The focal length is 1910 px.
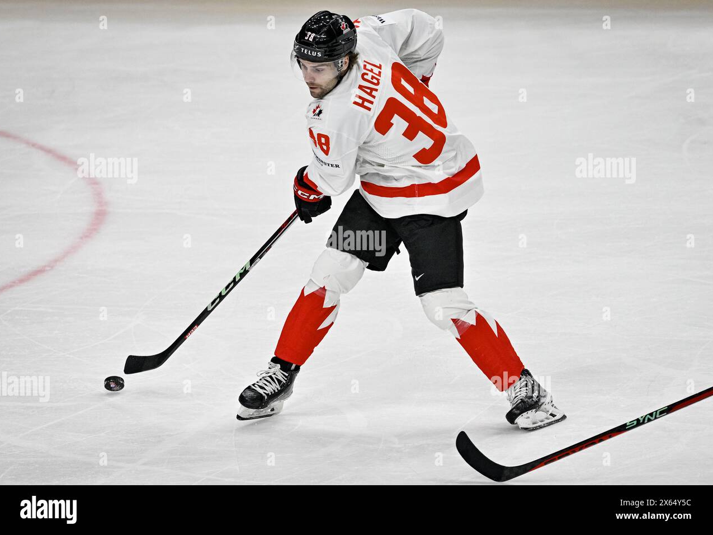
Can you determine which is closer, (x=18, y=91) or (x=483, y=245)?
(x=483, y=245)

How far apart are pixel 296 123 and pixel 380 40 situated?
5.70 metres

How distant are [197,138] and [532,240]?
2.94 meters

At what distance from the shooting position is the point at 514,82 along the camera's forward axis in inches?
478

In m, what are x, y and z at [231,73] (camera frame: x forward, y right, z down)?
(12.73, -0.83, -1.29)

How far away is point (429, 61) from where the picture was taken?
5.82 metres

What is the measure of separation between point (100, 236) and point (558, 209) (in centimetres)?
204

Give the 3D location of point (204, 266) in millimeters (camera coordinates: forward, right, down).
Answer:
(7609, -602, -6)

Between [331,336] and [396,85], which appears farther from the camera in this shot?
[331,336]

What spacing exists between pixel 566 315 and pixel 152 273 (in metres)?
1.72

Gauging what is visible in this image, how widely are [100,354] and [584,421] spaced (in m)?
1.72

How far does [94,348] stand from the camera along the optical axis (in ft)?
20.9

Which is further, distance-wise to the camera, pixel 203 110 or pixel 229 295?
pixel 203 110

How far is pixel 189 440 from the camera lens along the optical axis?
5320 mm

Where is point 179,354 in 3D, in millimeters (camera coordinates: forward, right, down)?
(6343, -587, 288)

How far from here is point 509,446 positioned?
5211 mm

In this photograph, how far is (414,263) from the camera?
528cm

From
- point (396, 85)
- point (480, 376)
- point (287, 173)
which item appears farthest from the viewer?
point (287, 173)

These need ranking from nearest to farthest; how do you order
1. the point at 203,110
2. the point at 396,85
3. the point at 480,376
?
the point at 396,85 → the point at 480,376 → the point at 203,110

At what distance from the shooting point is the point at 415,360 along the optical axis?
6266mm

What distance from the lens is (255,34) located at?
1455 cm
